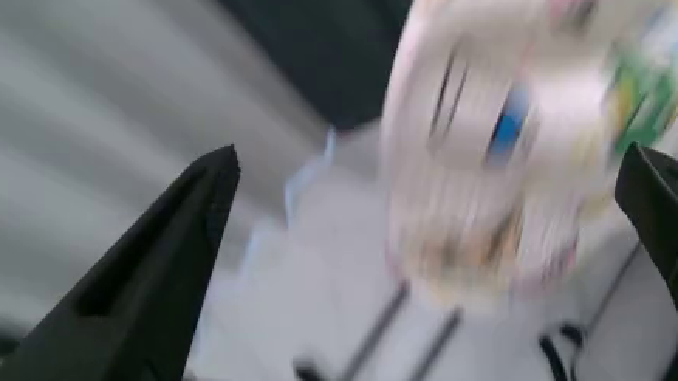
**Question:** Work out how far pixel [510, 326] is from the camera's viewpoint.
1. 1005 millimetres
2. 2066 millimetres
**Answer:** 1

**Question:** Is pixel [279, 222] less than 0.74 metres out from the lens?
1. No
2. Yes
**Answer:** 1

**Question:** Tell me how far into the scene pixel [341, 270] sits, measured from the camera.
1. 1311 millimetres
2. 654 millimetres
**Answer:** 1

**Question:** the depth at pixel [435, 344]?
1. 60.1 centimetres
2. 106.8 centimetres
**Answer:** 2

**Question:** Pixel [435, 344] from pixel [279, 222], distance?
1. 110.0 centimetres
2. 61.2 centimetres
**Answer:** 2

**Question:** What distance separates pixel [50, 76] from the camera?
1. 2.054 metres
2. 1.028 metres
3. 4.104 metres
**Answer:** 2

